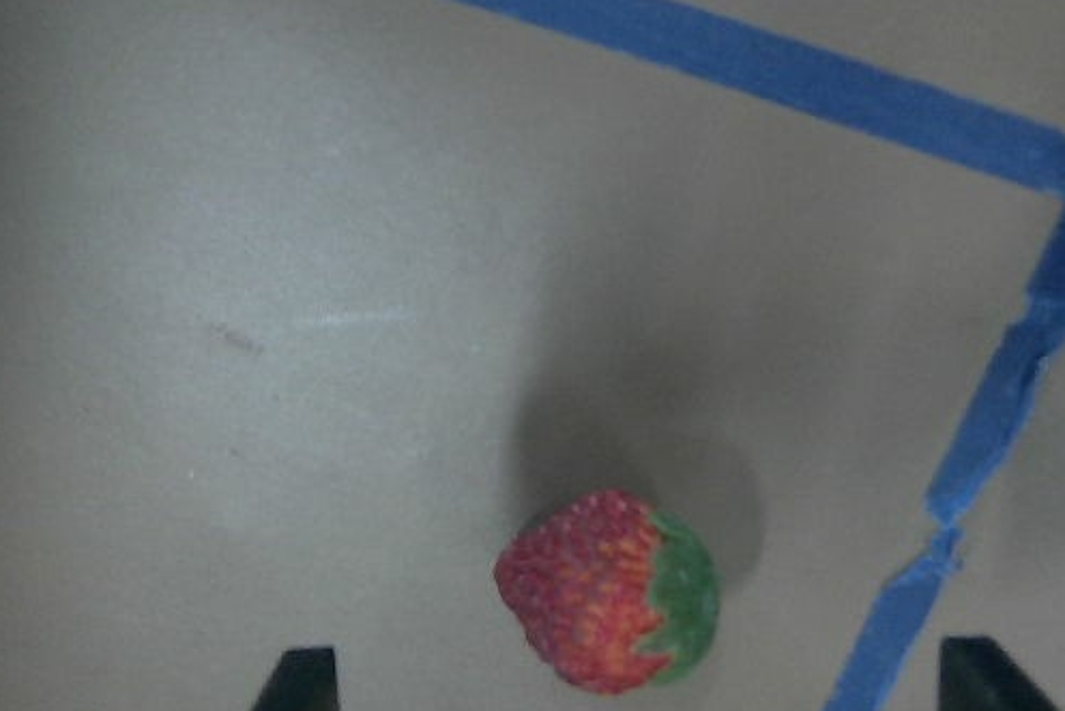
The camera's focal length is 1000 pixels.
Q1. I'm wondering whether the red strawberry at (608, 585) is less wide than 2 cm.
A1. No

